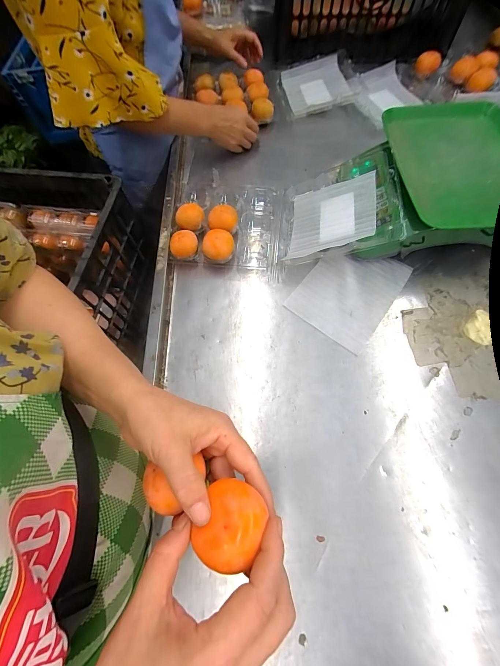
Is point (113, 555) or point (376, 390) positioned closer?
point (113, 555)

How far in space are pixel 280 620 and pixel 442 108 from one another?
82.4 cm

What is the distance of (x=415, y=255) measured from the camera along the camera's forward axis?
54.1cm

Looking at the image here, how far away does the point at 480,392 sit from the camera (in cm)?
44.1

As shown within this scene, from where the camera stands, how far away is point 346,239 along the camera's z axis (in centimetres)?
46.9

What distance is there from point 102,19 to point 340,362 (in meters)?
0.652

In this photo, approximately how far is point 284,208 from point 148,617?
1.974ft

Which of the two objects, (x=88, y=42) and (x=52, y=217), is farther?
(x=52, y=217)

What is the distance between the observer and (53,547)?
0.647 feet

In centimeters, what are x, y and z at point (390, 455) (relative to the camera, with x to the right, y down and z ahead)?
(20.0, 17.4, 40.5)

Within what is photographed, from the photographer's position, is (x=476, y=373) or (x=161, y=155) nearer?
(x=476, y=373)

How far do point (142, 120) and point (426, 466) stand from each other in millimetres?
751

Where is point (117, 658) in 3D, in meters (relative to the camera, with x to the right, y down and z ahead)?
(-0.073, 0.179, 0.157)

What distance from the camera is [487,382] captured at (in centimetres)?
44.7

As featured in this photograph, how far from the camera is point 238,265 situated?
0.538 meters

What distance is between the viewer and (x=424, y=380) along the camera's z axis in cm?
45.0

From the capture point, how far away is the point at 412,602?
340mm

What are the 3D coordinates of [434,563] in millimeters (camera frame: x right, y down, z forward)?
(229, 287, 354)

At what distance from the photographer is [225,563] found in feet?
0.591

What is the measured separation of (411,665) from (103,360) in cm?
46.9

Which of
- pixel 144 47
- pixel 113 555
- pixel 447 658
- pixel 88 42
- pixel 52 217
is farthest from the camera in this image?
pixel 52 217

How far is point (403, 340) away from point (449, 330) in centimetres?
8.1

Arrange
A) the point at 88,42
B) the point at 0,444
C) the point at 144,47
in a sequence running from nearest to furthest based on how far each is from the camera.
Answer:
the point at 0,444, the point at 88,42, the point at 144,47
